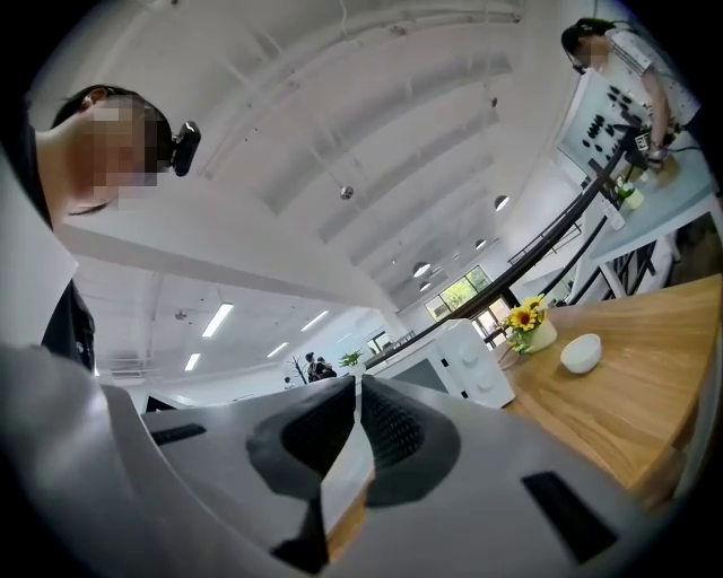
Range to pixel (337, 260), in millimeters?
3840 millimeters

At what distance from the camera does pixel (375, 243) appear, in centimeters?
425 centimeters

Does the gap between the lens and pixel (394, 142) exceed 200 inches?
no

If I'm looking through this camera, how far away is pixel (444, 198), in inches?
153 inches

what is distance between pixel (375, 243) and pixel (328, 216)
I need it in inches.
63 inches

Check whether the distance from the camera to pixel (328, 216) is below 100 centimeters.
no

